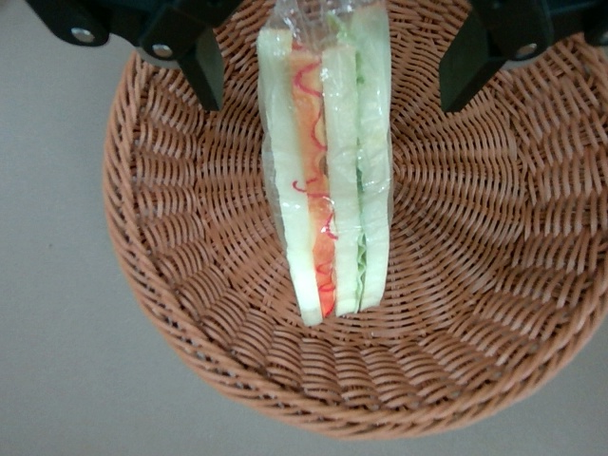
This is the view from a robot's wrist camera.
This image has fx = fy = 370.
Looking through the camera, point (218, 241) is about 0.24 m away.
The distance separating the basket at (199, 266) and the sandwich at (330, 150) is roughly 0.12 m.
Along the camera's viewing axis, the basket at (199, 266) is 0.22 m out.
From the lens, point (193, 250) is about 0.22 m away.
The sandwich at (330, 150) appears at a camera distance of 0.14 m.
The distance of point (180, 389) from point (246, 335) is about 0.07 m.
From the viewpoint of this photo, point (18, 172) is 0.26 m away.
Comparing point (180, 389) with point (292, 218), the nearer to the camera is point (292, 218).
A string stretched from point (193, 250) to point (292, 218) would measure 0.09 m.
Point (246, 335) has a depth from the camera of 0.21 m.
